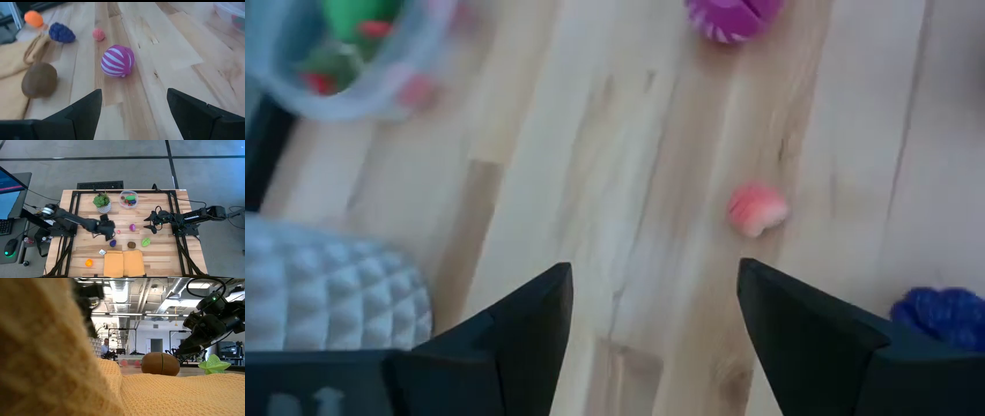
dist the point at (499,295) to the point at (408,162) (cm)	13.0
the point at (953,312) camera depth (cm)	14.1
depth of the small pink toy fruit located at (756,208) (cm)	17.5
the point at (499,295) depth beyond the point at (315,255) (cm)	4.6
